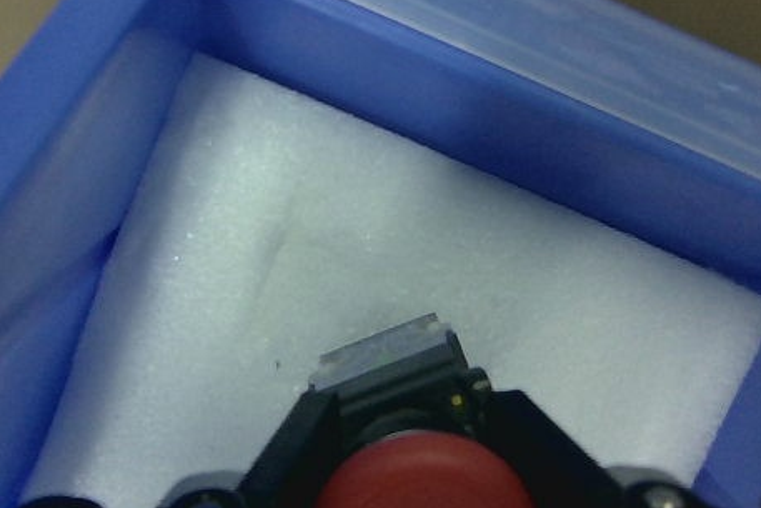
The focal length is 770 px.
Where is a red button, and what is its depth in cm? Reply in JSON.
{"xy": [413, 490], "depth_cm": 12.0}
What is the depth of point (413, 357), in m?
0.161
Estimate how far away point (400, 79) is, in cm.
17.8
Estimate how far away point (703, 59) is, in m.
0.184
